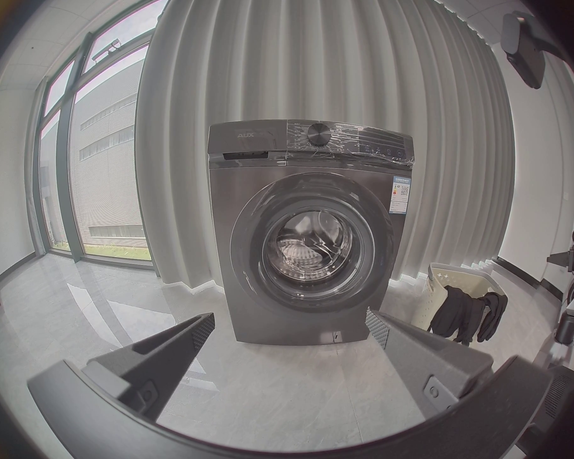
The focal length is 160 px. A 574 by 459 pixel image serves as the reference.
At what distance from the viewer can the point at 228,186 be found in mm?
423

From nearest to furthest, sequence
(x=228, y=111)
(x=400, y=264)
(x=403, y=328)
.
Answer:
(x=403, y=328), (x=228, y=111), (x=400, y=264)

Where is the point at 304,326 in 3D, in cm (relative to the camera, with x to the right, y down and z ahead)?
(6.6, 37.5, 57.1)

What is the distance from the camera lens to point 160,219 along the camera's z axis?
857 mm

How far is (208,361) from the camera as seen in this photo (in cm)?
52.3

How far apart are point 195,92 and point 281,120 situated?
2.344ft

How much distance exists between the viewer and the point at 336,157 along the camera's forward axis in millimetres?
390

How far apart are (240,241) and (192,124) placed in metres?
0.78

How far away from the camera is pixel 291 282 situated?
1.797 feet

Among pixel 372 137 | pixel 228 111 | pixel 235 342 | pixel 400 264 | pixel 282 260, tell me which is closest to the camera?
pixel 372 137

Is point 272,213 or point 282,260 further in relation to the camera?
point 282,260

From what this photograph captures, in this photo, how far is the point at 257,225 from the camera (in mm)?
425

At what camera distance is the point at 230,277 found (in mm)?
509

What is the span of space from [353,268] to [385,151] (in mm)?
354

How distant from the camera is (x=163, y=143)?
72.2cm

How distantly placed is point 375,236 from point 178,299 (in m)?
1.10

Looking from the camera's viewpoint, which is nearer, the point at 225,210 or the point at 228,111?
the point at 225,210

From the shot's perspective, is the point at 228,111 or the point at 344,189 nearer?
the point at 344,189

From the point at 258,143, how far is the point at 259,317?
57.2cm

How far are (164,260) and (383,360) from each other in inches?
52.70

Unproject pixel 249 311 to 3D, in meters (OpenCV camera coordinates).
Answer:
(-0.136, 0.300, 0.552)

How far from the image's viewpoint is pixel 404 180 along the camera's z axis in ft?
1.34

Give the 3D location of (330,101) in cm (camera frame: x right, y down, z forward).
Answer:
(22.8, -67.3, 70.9)
